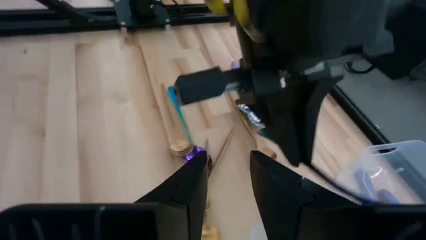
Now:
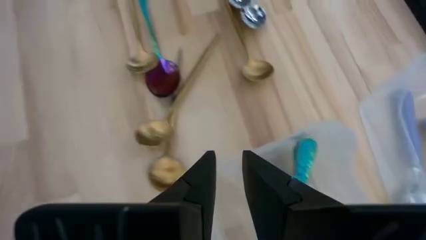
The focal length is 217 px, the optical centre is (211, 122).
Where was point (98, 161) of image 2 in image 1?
hidden
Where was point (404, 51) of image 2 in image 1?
[354, 143]
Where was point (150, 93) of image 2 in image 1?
hidden
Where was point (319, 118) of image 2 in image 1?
hidden
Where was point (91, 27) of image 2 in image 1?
[137, 120]
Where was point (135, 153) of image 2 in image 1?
hidden
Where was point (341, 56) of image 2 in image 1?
[317, 145]
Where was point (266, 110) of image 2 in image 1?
hidden
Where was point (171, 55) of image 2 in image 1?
[200, 142]
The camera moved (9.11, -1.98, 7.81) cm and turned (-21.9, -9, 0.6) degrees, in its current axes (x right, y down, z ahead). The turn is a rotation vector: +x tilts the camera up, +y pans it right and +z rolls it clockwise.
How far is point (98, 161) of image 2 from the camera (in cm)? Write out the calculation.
In image 1: hidden, so can't triangulate
Depth by eye ≈ 24.5 cm
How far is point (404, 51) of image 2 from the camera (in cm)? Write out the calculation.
In image 1: (354, 143)
Lens distortion: small
With the camera's turn undone = (354, 143) rotated by (21.9, 9, -0.6) degrees = (417, 53)
Shift in x = 417 - 404 = 13 px
Pixels from centre = 417 - 211 = 206 px
Depth = (focal length × move right - pixels from centre × move ahead) / shift = (217 × 9.11 - 206 × 7.81) / 13 = (1976.87 - 1608.86) / 13 = 368.01 / 13 = 28.3 cm
